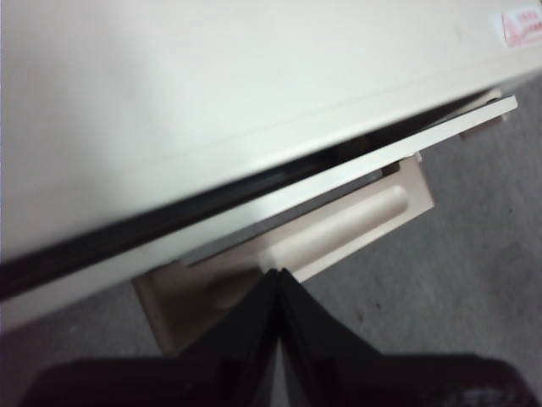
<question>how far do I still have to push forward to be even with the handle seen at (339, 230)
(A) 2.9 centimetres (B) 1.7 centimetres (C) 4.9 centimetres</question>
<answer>B</answer>
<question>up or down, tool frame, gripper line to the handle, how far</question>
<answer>1.5 centimetres up</answer>
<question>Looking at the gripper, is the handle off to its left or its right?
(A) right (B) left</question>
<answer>A</answer>
